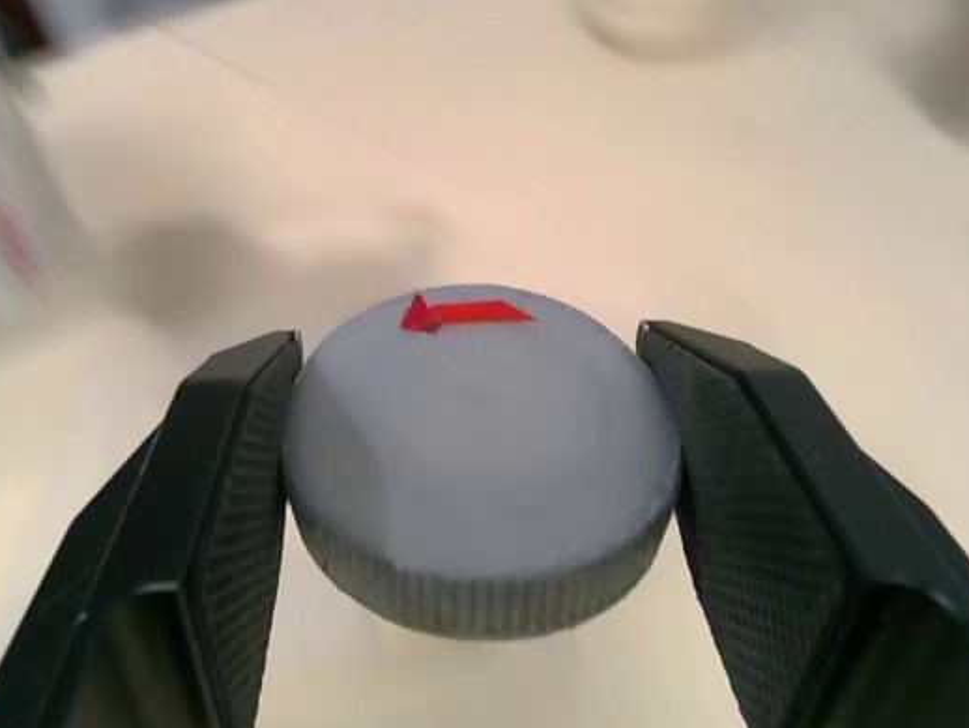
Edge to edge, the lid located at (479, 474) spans 4.4 cm.
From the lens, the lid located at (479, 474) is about 7.8 cm away.
